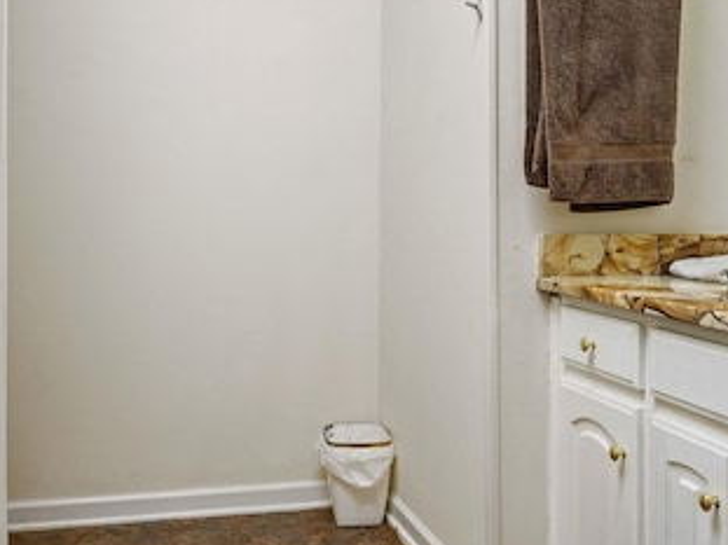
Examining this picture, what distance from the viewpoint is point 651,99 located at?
6.20 feet

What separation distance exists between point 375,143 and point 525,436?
1135 millimetres

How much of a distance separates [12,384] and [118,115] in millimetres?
878

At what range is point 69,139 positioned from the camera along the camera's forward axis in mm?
2507

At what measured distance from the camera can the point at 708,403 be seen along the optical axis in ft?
5.02

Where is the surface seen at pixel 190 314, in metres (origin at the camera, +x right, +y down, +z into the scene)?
(-0.55, 0.13, 2.68)

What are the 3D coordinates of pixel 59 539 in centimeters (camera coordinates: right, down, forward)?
(-89, 77, 252)

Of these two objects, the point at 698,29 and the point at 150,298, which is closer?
the point at 698,29

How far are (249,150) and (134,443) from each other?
3.21 feet

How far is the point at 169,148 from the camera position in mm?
2593

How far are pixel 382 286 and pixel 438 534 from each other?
0.80 metres

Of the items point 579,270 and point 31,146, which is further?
point 31,146

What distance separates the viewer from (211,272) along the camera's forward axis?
8.80 feet

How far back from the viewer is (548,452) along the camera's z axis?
81.3 inches

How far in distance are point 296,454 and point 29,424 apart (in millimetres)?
836

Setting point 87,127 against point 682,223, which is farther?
point 87,127

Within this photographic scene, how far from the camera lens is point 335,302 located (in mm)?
2805

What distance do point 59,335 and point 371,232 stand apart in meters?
1.04

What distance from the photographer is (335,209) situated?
2761 mm

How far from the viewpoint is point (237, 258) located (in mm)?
2699

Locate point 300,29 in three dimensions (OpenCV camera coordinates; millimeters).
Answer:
(-207, -793, 2648)
